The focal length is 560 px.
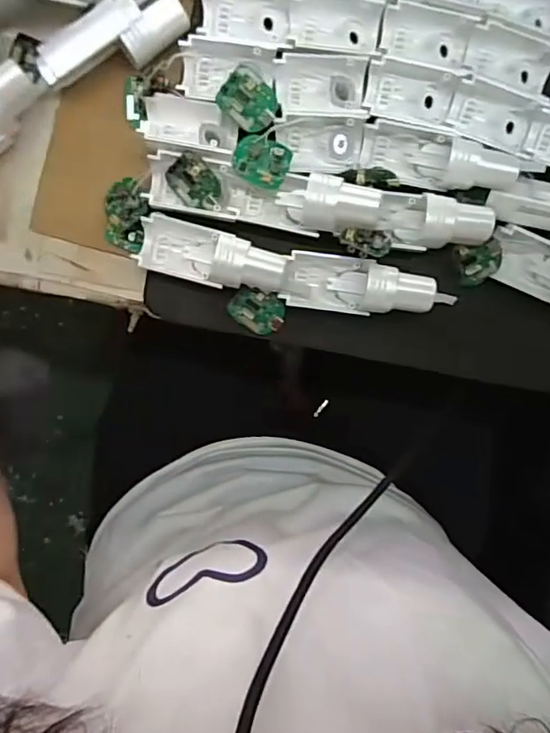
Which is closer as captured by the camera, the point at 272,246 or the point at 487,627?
the point at 487,627

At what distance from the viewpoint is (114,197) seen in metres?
0.361

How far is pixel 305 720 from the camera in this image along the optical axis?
23.4 cm

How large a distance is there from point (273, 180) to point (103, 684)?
0.279 metres

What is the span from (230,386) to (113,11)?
0.432 m

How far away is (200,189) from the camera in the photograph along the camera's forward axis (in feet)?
1.127

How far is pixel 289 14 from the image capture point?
356mm

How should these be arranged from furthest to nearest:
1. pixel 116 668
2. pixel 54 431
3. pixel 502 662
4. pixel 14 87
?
1. pixel 54 431
2. pixel 14 87
3. pixel 502 662
4. pixel 116 668

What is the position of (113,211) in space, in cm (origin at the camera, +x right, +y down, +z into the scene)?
(-10.3, -9.9, 35.9)

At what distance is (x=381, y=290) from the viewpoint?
333 millimetres

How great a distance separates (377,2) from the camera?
1.122 feet

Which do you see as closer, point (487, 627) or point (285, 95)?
point (487, 627)

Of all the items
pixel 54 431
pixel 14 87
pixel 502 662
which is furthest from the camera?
pixel 54 431

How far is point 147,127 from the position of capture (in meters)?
0.357

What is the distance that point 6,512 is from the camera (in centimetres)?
36.7

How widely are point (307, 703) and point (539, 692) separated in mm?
114

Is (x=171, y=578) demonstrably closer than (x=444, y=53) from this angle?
Yes

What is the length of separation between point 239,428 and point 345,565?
15.16 inches

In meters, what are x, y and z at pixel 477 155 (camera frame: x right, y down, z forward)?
(0.118, -0.123, 0.327)

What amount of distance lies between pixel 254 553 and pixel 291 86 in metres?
0.286

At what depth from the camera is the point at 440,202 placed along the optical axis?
0.332 m

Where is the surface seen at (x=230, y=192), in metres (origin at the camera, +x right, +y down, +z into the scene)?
(-0.028, -0.111, 0.358)

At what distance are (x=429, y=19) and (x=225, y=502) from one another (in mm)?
356
